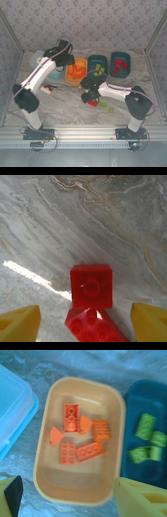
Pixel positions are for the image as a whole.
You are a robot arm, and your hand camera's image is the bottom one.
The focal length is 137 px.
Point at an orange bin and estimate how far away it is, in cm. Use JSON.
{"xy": [43, 465], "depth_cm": 30.6}
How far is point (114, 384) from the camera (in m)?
0.368
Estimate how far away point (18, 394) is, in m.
0.197
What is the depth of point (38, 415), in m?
0.323
